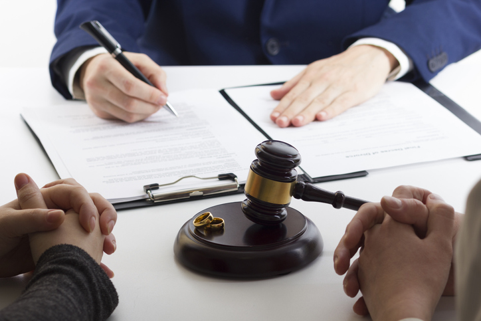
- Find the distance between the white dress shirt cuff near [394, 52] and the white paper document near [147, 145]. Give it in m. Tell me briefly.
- It comes to 0.347 m.
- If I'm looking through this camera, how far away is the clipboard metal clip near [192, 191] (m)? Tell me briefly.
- It's roughly 0.631 m from the lens.
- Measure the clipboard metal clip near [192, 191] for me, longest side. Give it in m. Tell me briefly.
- Around 0.078 m, longest side.
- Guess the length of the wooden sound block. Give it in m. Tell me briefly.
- Looks like 0.109 m.
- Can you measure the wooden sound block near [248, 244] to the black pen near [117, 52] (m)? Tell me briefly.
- Just about 0.327 m.
